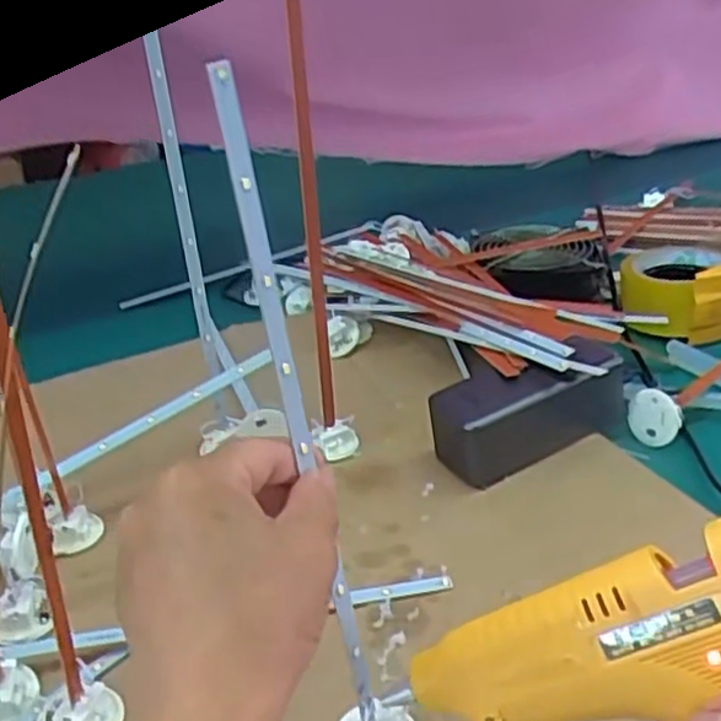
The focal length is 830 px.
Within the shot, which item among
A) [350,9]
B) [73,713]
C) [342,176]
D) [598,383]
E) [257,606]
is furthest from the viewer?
[342,176]

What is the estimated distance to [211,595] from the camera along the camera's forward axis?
0.765 ft

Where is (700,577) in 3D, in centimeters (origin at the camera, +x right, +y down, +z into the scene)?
(12.3, 7.9, 29.8)

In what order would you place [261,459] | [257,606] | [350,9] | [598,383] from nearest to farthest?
[257,606], [261,459], [598,383], [350,9]

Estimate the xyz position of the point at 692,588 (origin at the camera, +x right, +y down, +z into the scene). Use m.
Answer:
(0.117, 0.080, 0.290)

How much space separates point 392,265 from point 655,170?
24.04 inches

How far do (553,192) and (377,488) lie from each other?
2.214ft

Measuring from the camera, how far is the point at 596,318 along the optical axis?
25.50 inches

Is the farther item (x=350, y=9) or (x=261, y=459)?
(x=350, y=9)

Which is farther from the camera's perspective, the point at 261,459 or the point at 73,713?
the point at 73,713

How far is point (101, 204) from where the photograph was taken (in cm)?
94.0

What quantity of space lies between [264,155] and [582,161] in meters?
0.46

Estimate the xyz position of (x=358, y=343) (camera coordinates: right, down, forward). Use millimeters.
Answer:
(-2, -15, 712)

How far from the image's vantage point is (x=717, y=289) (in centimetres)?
66.9

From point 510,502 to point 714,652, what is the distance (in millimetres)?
239

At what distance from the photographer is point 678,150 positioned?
123.1 cm

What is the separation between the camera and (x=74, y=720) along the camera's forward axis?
0.38 metres

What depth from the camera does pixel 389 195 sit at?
1.12 meters

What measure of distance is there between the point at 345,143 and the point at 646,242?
1.450 feet

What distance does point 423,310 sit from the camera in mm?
678

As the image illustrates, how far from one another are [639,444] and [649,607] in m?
0.29

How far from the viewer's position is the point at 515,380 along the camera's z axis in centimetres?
55.0

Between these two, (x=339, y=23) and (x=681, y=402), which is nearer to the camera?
(x=681, y=402)
